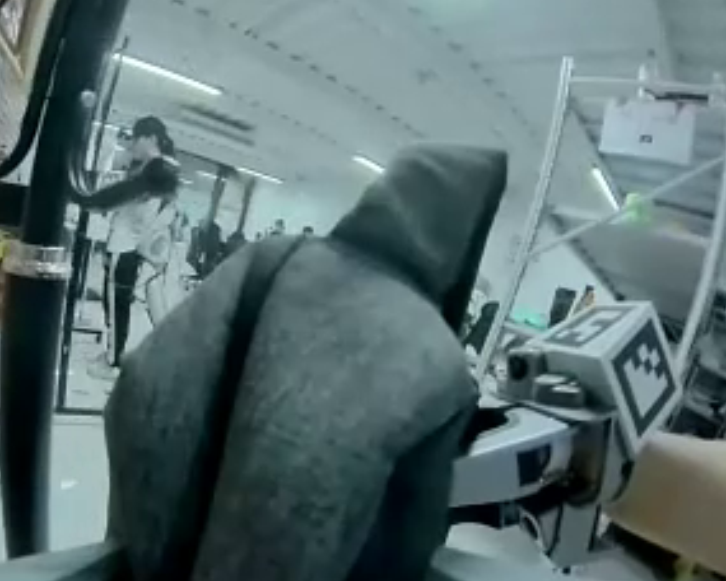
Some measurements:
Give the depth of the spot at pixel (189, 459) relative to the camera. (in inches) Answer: approx. 3.1in
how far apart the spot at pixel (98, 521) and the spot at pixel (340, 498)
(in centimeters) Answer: approx. 144.0cm
